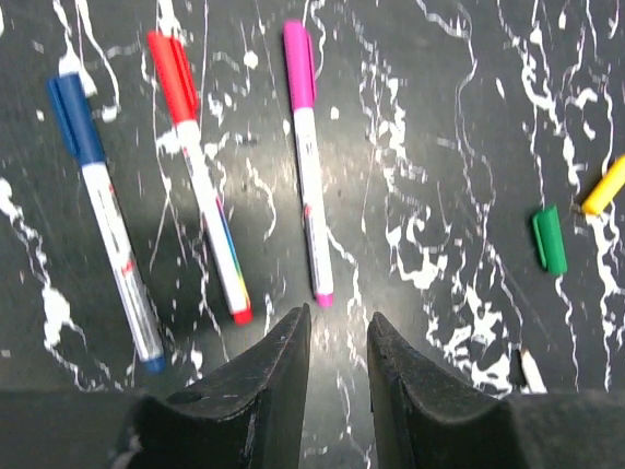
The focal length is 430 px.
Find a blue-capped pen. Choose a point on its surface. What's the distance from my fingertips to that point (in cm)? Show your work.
Where the fingertips would meet: at (336, 319), depth ~ 14.9 cm
Blue-capped pen: at (67, 93), depth ~ 18.3 cm
Forward = object depth - fingertip depth = 18.3 - 14.9 = 3.4 cm
Right of the fingertips ~ -11.7 cm
Down from the fingertips ~ -9.3 cm
Distance = sqrt(forward**2 + right**2 + down**2) = sqrt(3.4**2 + (-11.7)**2 + (-9.3)**2) = 15.3 cm
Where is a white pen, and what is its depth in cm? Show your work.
Pixel: (166, 48)
Edges: (162, 34), (249, 320)
Size in pixels = sqrt((249 - 162)**2 + (320 - 34)**2) = 299 px
Real size ~ 13.8 cm
Depth = focal length * real size / size in pixels = 430 * 13.8 / 299 = 19.8 cm
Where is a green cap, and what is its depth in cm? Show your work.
Pixel: (544, 221)
Edges: (543, 209), (556, 275)
Size in pixels = sqrt((556 - 543)**2 + (275 - 209)**2) = 67 px
Real size ~ 4.2 cm
Depth = focal length * real size / size in pixels = 430 * 4.2 / 67 = 27.0 cm
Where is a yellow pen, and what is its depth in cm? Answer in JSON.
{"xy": [623, 168], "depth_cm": 26.6}
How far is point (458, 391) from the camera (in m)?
0.08
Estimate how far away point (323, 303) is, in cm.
22.5
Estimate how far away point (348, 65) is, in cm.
22.4
